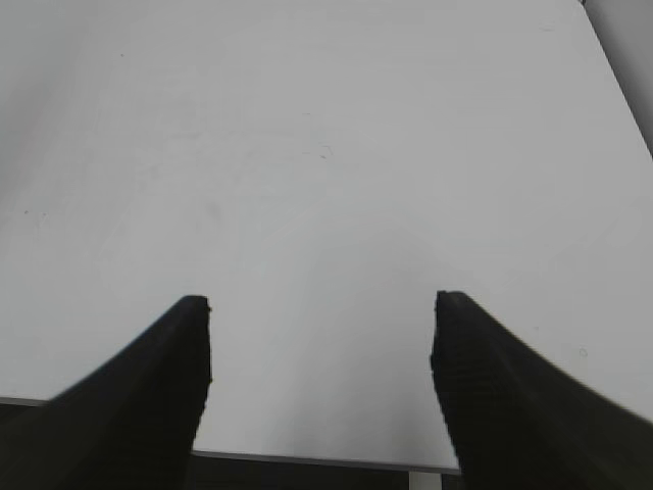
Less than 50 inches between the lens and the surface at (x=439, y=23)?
yes
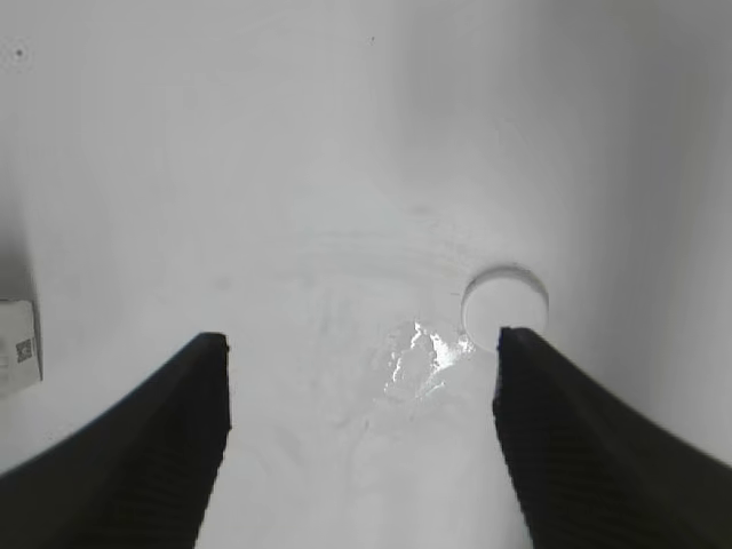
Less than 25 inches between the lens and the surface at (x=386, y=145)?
yes
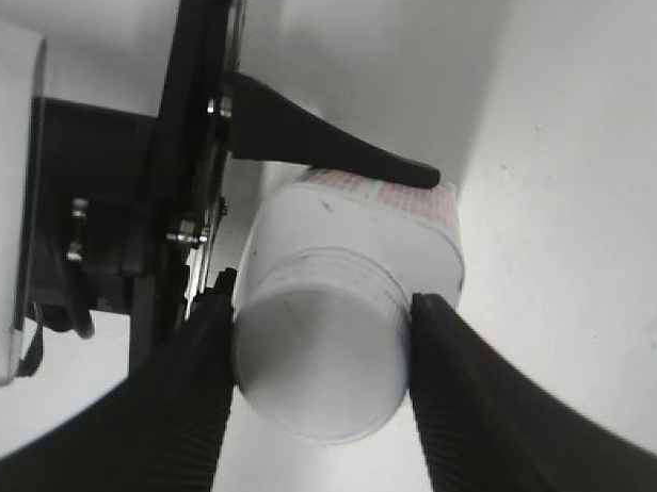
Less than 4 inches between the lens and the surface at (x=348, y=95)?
no
